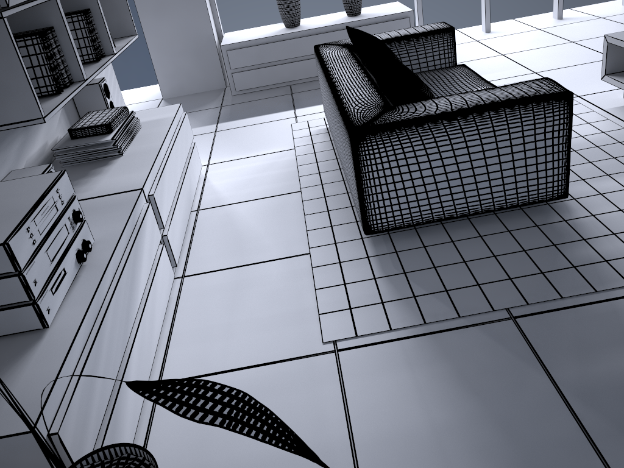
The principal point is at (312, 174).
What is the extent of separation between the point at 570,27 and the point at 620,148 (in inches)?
105

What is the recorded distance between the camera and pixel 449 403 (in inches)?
60.9

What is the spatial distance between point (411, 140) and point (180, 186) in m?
1.23

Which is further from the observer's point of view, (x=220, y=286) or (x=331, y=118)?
(x=331, y=118)

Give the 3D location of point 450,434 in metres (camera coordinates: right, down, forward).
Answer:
(0.37, 0.70, 1.46)

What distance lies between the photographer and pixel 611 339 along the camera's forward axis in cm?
166

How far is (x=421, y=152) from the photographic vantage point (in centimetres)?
212

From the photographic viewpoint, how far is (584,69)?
387cm

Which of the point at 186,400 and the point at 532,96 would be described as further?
the point at 532,96

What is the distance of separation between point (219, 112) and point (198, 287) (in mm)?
2364

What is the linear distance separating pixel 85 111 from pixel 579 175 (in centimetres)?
261

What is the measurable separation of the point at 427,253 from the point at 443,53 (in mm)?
1666

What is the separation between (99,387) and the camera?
140 cm

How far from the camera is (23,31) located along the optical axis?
237cm

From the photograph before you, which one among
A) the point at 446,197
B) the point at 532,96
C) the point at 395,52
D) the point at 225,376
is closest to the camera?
the point at 225,376

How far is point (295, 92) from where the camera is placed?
4.52m

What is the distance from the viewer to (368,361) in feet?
5.69

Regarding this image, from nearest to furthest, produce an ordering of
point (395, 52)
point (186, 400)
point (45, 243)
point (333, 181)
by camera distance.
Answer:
point (186, 400) < point (45, 243) < point (333, 181) < point (395, 52)

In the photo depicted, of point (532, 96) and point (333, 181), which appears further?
point (333, 181)

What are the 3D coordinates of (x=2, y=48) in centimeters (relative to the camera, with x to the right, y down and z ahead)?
(-109, -44, 189)

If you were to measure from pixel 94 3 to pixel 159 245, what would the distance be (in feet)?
4.81

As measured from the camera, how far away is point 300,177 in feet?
9.95

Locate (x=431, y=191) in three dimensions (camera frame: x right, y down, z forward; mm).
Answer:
(488, 71, 2201)
